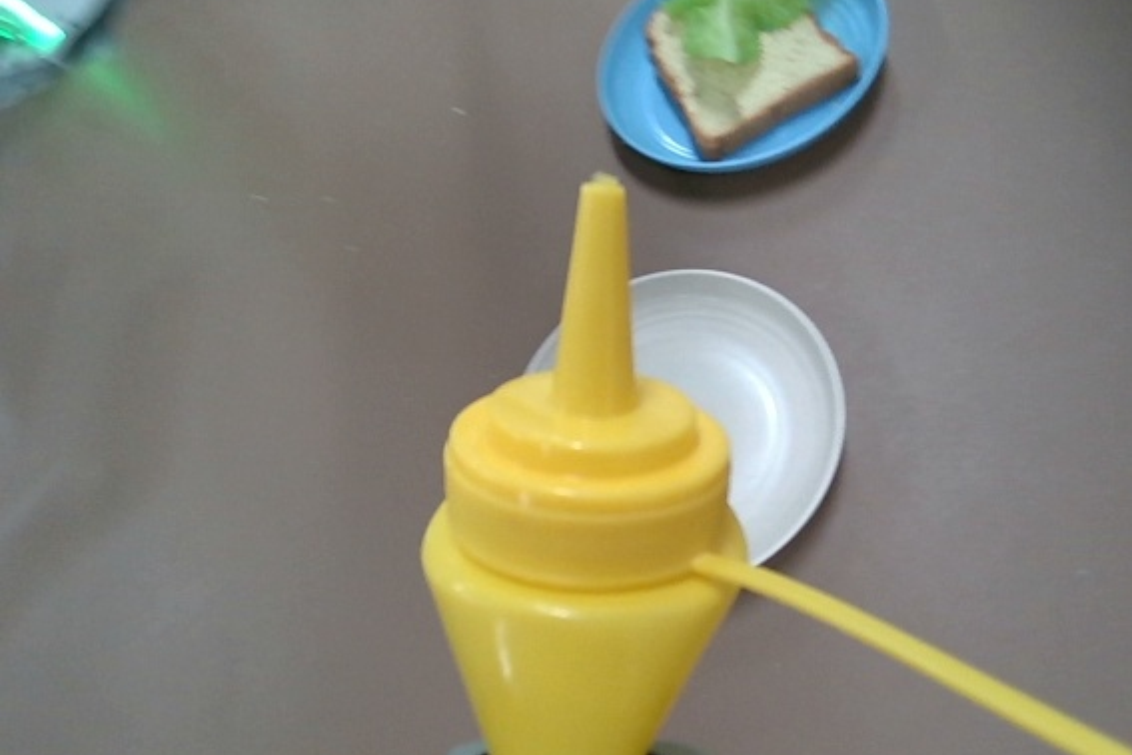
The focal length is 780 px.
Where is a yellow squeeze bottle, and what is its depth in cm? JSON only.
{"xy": [573, 520], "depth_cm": 8.7}
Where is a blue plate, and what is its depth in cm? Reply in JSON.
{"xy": [641, 110], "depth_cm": 54.6}
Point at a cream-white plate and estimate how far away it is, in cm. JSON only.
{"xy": [715, 334], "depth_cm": 47.0}
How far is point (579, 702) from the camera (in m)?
0.093
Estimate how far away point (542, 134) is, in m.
0.576
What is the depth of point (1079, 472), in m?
0.394
